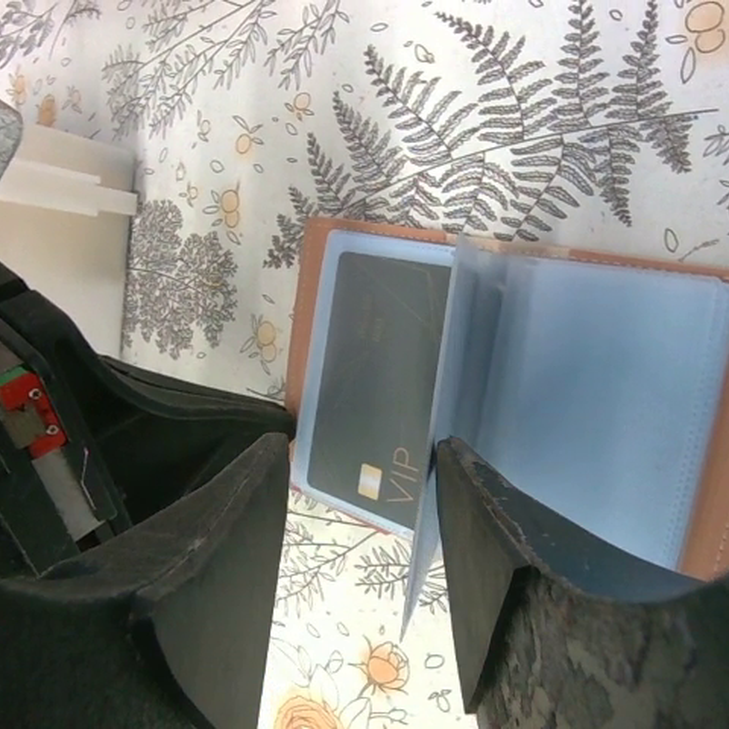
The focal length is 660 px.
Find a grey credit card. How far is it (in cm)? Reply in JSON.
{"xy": [369, 456], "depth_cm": 22.3}
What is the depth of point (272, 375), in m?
0.265
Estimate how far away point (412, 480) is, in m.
0.213
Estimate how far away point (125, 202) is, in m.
0.304
